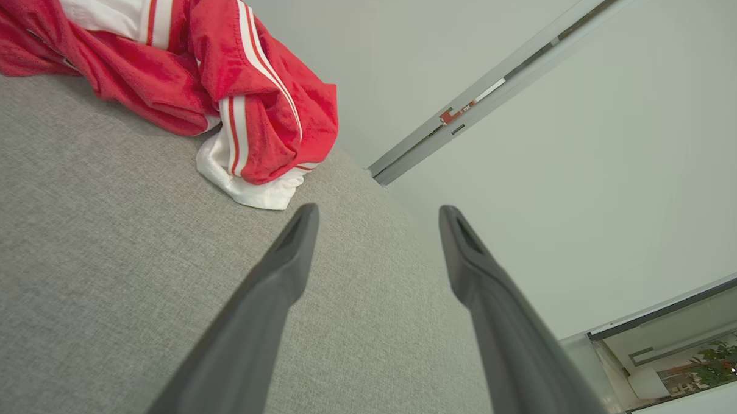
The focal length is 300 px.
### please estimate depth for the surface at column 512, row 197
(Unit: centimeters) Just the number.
81.0

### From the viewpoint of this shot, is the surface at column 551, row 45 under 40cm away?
no

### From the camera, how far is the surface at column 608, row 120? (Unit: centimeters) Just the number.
66.9

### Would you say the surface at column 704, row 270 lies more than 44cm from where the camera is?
yes

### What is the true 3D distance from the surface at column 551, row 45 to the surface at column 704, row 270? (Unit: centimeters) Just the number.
92.8

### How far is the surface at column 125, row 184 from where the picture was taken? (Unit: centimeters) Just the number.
18.2

